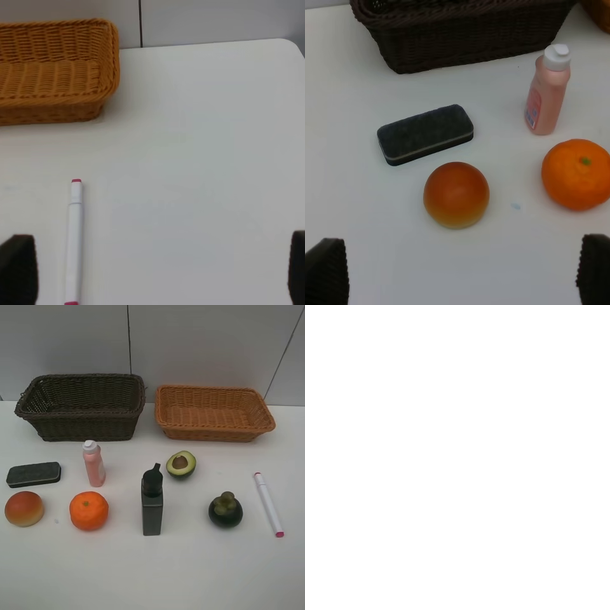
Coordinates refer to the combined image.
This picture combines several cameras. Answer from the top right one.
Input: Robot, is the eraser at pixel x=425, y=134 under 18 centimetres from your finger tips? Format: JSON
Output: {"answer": false}
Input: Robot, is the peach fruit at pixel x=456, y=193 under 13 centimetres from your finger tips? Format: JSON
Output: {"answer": false}
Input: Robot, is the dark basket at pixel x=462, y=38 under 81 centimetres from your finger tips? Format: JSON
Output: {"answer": true}
